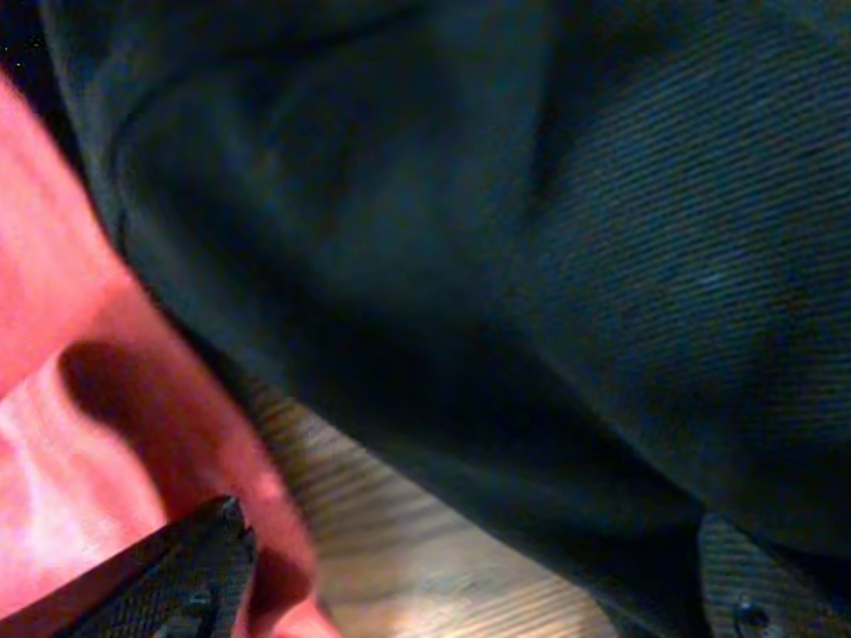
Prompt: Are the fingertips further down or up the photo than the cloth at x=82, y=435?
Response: The fingertips are further down in the photo.

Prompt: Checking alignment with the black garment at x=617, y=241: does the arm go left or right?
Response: The side of the gripper that the black garment at x=617, y=241 is on is the right.

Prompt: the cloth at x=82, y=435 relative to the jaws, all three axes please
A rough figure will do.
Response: The hand-frame displacement from the fingertips to the cloth at x=82, y=435 is 80mm left, 0mm up and 24mm forward.

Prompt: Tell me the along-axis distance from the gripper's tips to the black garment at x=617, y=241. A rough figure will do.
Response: To be level with the black garment at x=617, y=241, the gripper must still advance 10mm.

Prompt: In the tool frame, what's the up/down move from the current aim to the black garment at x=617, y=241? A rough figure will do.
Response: Viewed through the wrist-mounted camera, the black garment at x=617, y=241 is displaced vertically from the gripper's boresight by 46mm up.

